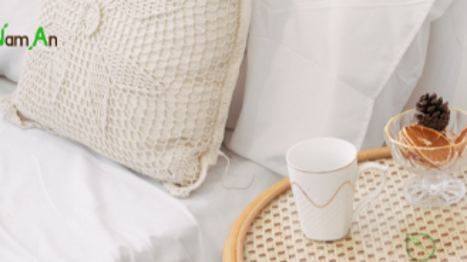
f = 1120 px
The white ceramic mug appears at a camera distance of one hundred twelve centimetres.
The depth of the glass footed bowl is one hundred eighteen centimetres.
Looking through the camera, the spot at <346, 247> is about one hundred seventeen centimetres away.
The distance between the lens and the spot at <124, 64> is one hundred thirty-two centimetres.
